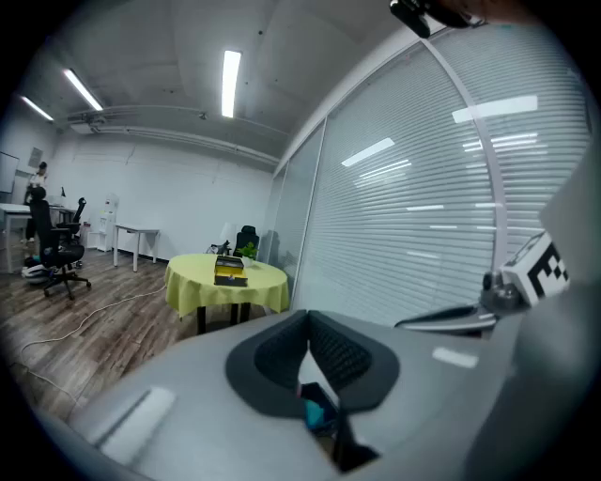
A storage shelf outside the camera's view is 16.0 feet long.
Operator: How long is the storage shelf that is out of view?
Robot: 16.0 feet
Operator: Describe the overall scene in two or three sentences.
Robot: This is a wide-angle view of an indoor office-like space with a wood-look floor, white walls and long ceiling lights. A table with a yellow-green cloth stands near a glass partition with blinds, and desks and black office chairs are further back on the left. Part of a gripper fills the foreground.
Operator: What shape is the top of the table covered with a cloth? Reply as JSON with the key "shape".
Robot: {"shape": "round"}
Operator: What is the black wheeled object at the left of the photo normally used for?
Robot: Sitting on
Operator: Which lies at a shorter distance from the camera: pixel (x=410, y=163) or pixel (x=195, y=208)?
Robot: pixel (x=410, y=163)
